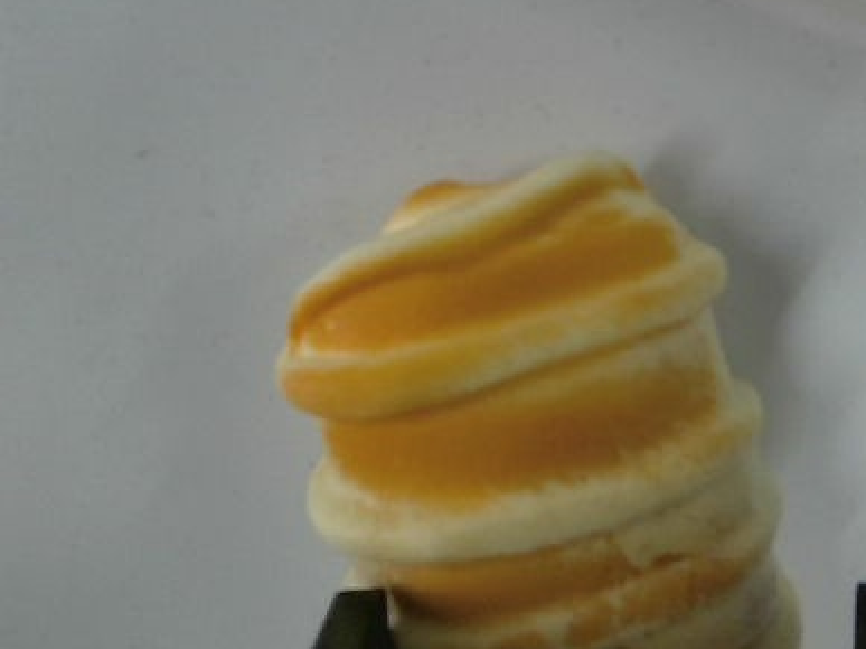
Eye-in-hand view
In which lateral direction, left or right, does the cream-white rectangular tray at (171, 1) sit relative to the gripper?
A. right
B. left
B. left
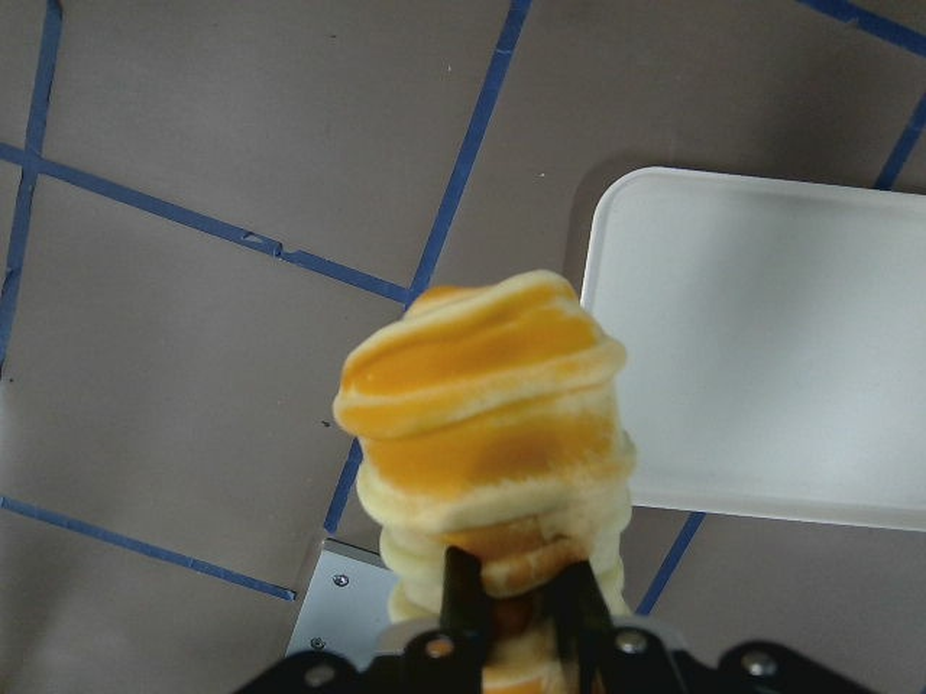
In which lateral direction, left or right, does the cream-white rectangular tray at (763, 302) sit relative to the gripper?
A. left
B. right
B. right
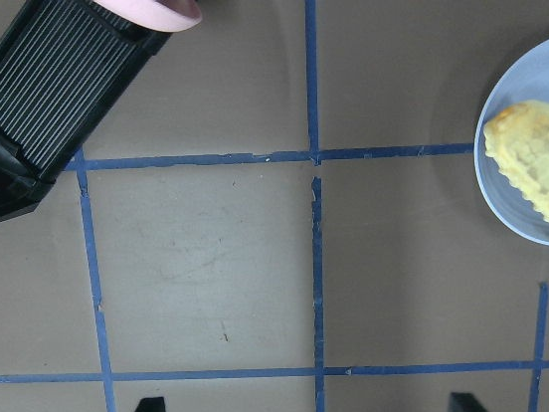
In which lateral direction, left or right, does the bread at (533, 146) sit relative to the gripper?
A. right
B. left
A. right
